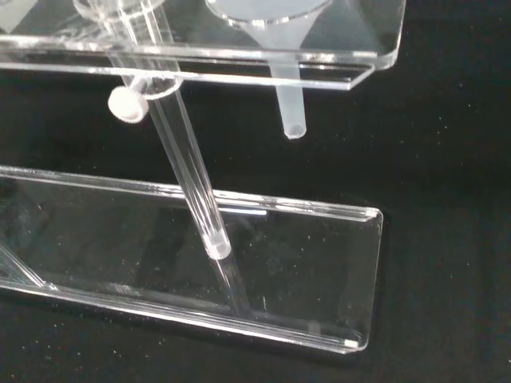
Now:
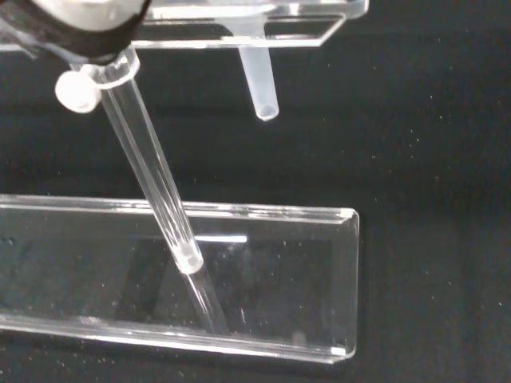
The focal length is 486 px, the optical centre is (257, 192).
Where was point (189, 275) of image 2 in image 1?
[217, 260]
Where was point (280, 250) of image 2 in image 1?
[304, 243]
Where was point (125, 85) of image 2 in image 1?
[171, 96]
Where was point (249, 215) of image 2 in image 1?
[277, 207]
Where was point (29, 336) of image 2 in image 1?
[70, 305]
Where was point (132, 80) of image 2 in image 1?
[177, 91]
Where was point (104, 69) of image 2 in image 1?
[152, 80]
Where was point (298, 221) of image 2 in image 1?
[323, 216]
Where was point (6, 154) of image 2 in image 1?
[53, 129]
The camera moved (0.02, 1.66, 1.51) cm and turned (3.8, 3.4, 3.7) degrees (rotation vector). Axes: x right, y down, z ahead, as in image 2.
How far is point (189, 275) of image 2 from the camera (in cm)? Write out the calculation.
Same point in image 1: (217, 260)
Lens distortion: small
With the camera's turn undone = (217, 260) rotated by (-3.8, -3.4, -3.7) degrees = (193, 297)
Parallax in y = 297 - 275 = 22 px
Pixels from centre = 297 - 192 = 105 px
Depth = (focal length · move down - pixels from centre · move ahead) / parallax = (486 · 1.66 - 105 · 1.51) / 22 = (806.76 - 158.55) / 22 = 648.21 / 22 = 29.5 cm
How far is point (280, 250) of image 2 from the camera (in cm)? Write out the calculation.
Same point in image 1: (304, 243)
Lens distortion: small
With the camera's turn undone = (304, 243) rotated by (-3.8, -3.4, -3.7) degrees = (280, 273)
Parallax in y = 273 - 250 = 23 px
Pixels from centre = 273 - 192 = 81 px
Depth = (focal length · move down - pixels from centre · move ahead) / parallax = (486 · 1.66 - 81 · 1.51) / 23 = (806.76 - 122.31) / 23 = 684.45 / 23 = 29.8 cm
